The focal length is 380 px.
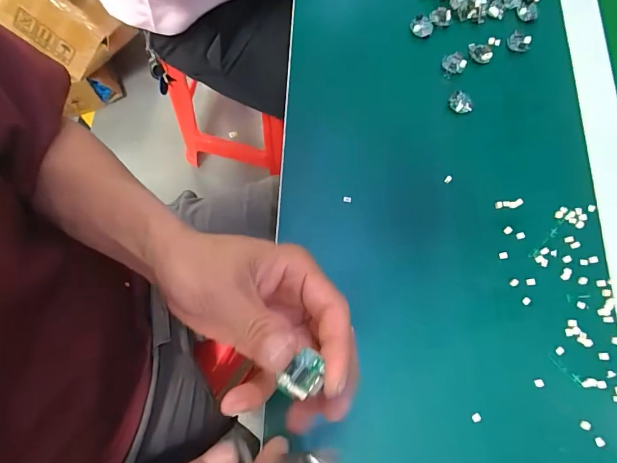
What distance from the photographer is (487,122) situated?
373 millimetres

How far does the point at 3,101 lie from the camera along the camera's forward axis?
241 mm

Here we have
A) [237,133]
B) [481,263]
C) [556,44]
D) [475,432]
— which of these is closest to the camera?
[475,432]

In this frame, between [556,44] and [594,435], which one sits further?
[556,44]

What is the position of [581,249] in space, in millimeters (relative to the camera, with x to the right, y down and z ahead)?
(248, 16, 343)

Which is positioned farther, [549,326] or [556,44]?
[556,44]

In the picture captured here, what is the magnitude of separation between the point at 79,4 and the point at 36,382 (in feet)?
3.047

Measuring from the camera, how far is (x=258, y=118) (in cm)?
116.5

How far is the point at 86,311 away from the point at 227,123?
3.129ft

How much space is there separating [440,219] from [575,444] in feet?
0.683

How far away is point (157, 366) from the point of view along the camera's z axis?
0.428m

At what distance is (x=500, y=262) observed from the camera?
0.340 metres

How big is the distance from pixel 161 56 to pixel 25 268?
508 millimetres

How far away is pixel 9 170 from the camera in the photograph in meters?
0.261

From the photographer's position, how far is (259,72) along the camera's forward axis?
591 mm

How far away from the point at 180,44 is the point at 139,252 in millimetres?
473

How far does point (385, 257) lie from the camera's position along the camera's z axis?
0.353 m

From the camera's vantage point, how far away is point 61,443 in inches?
12.22

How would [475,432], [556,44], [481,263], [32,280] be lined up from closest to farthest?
[32,280] → [475,432] → [481,263] → [556,44]

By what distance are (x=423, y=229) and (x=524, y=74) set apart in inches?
7.89

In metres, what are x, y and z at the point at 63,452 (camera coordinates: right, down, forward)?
(-0.203, 0.183, 0.313)

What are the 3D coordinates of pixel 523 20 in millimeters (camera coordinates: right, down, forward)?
(232, -228, 409)

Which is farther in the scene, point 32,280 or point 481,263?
point 481,263
